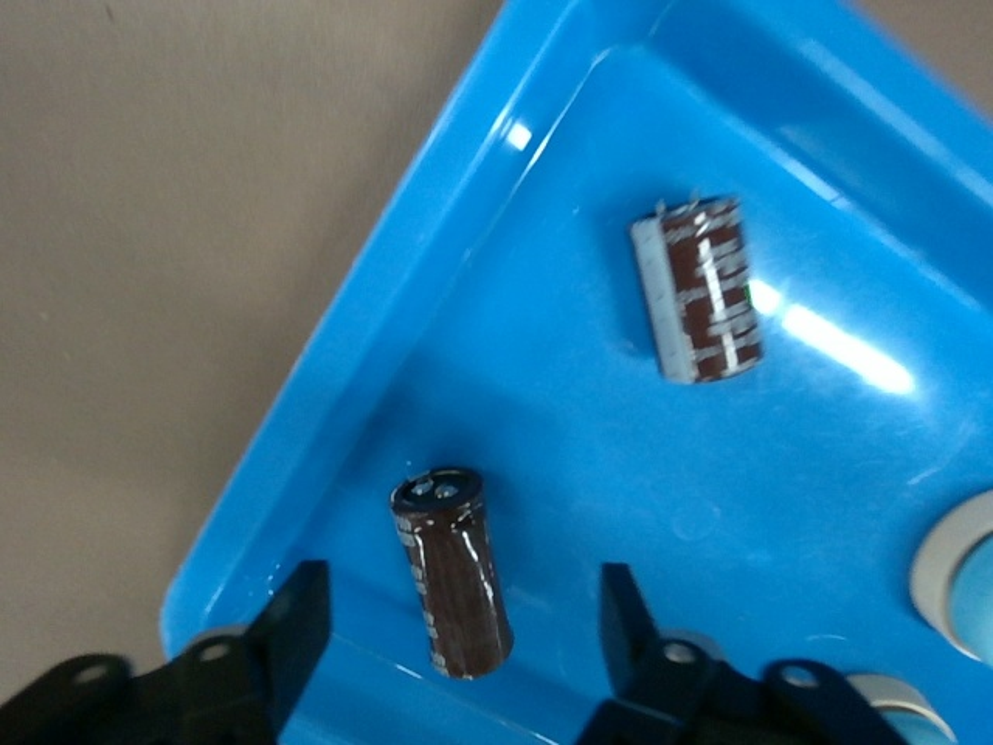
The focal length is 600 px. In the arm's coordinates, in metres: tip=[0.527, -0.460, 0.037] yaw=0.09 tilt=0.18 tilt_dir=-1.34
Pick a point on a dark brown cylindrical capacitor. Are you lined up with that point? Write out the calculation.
Dark brown cylindrical capacitor: at (439, 511)
Where the gripper would land: (465, 574)
Offset right in the image ≈ -0.007 m
Offset up in the image ≈ 0.021 m
Image right, in the arm's axes = (cos(yaw), sin(yaw)) = (cos(0.09), sin(0.09)) = (0.996, 0.090)
Image up, in the arm's axes = (-sin(yaw), cos(yaw)) = (-0.090, 0.996)
Move = offset right × image right + offset up × image up = -0.007 × (0.996, 0.090) + 0.021 × (-0.090, 0.996) = (-0.009, 0.020) m
New position = tip + move = (0.527, -0.460) + (-0.009, 0.020) = (0.518, -0.440) m
Length of the move = √((-0.009)² + 0.020²) = 0.022 m
Lined up (within 0.02 m)? 0.022 ≥ 0.02, so no
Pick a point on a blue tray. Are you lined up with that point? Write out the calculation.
Blue tray: at (770, 497)
Where the gripper would land: (465, 574)
Offset right in the image ≈ 0.102 m
Offset up in the image ≈ 0.009 m
Image right, in the arm's axes = (cos(yaw), sin(yaw)) = (cos(0.09), sin(0.09)) = (0.996, 0.090)
Image up, in the arm's axes = (-sin(yaw), cos(yaw)) = (-0.090, 0.996)
Move = offset right × image right + offset up × image up = 0.102 × (0.996, 0.090) + 0.009 × (-0.090, 0.996) = (0.101, 0.018) m
New position = tip + move = (0.527, -0.460) + (0.101, 0.018) = (0.628, -0.442) m
Length of the move = √(0.101² + 0.018²) = 0.103 m
Lined up (within 0.02 m)? 0.103 ≥ 0.02, so no
